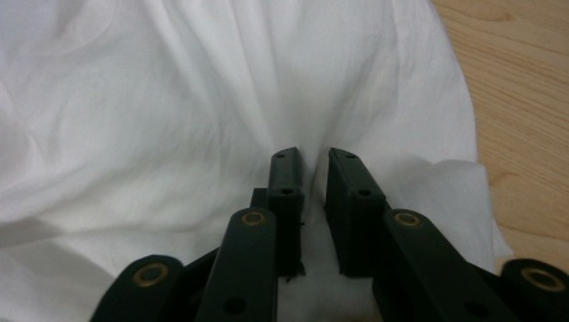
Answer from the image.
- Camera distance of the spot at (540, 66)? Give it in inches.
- about 6.0 inches
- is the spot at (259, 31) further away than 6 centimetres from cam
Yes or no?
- yes
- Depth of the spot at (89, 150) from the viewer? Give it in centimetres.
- about 9.7 centimetres
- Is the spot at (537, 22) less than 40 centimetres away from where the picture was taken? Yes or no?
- yes
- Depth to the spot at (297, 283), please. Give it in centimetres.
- about 8.3 centimetres
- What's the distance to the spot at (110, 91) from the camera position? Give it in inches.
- about 4.3 inches
